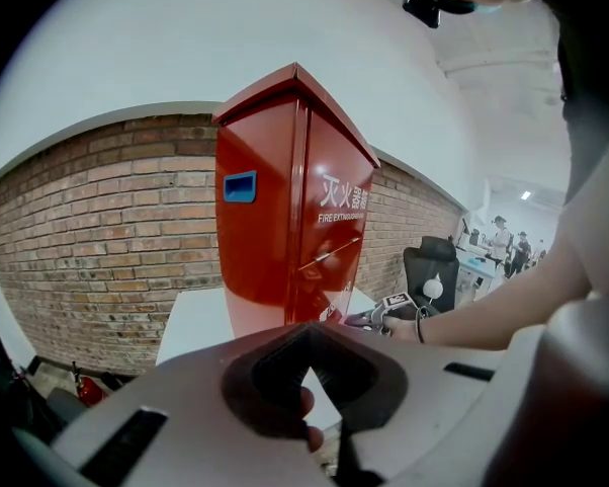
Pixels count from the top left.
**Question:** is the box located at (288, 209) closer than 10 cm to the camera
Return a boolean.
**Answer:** False

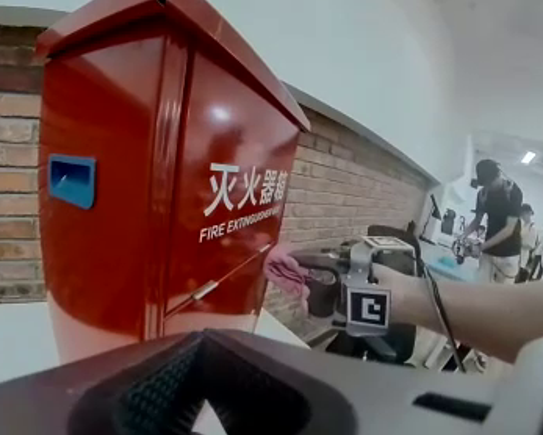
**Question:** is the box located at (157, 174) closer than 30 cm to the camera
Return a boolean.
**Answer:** True

